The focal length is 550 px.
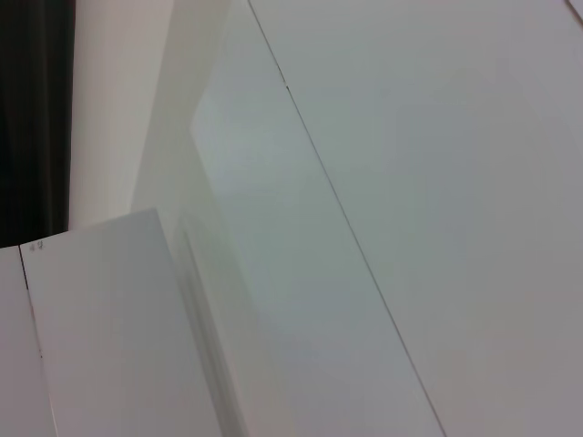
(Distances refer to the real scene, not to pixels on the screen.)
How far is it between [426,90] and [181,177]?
0.89m

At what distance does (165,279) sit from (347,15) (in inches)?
38.69

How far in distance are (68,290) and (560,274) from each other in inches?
49.28

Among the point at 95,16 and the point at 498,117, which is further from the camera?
the point at 95,16

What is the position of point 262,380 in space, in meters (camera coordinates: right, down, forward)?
(-0.070, 0.320, 1.106)

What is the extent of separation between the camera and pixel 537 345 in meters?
0.50

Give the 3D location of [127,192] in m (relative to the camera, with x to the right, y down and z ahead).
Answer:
(-0.579, -0.095, 1.887)

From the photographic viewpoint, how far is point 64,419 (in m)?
1.31

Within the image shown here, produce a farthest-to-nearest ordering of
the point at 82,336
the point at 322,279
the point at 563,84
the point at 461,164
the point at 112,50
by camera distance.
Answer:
1. the point at 112,50
2. the point at 82,336
3. the point at 322,279
4. the point at 461,164
5. the point at 563,84

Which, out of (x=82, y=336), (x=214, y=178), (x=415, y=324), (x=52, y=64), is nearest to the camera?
(x=415, y=324)

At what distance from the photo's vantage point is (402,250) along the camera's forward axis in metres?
0.63

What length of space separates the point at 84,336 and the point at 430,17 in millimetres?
1171

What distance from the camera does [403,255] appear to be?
24.96 inches

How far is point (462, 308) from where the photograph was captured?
0.57 m

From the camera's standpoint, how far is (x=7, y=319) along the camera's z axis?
1.37m

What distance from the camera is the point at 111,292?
1.43 m

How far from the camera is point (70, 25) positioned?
217.2cm

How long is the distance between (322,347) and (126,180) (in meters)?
1.26

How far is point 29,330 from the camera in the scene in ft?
4.51

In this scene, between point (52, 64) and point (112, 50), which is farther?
point (52, 64)

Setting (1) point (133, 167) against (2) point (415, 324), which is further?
(1) point (133, 167)

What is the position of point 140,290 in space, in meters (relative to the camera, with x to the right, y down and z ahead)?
(-0.406, 0.183, 1.432)

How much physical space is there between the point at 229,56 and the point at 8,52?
2151 mm
